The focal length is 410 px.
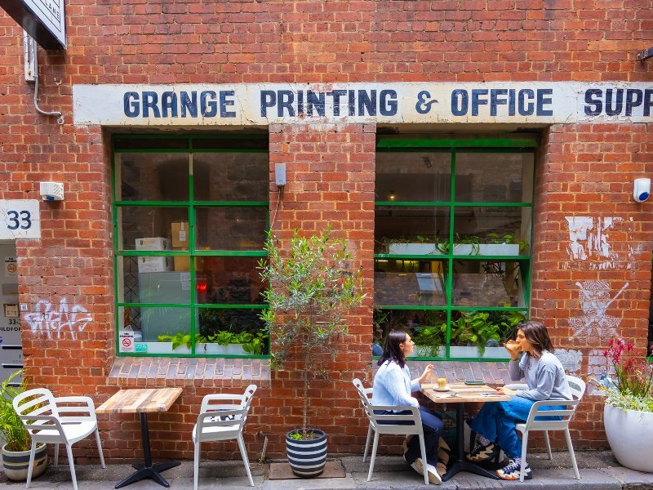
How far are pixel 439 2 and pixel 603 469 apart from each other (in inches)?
199

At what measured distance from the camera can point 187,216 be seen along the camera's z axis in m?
4.80

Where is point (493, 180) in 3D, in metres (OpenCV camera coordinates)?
(1.98, -0.77, 4.84)

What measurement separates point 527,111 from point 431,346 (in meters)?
2.80

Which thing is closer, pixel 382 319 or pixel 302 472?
pixel 302 472

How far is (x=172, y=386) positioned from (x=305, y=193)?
256cm

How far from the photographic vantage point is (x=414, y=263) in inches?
193

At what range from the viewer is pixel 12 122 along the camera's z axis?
432 centimetres

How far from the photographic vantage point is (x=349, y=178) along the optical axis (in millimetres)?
4371

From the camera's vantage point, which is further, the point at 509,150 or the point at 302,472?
the point at 509,150

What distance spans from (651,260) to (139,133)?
5.94 m

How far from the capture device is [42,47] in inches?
169

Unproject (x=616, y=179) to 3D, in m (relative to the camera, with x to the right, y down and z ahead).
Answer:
(3.10, -0.70, 4.38)

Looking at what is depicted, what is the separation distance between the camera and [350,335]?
4.42 m

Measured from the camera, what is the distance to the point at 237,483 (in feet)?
12.9

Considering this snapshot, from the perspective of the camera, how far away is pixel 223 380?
173 inches

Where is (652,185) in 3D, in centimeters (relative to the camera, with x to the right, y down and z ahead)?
(347, -63, 437)

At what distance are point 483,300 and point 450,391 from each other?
1.41 meters

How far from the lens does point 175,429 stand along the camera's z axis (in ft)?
14.5

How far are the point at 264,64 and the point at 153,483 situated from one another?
4.38m
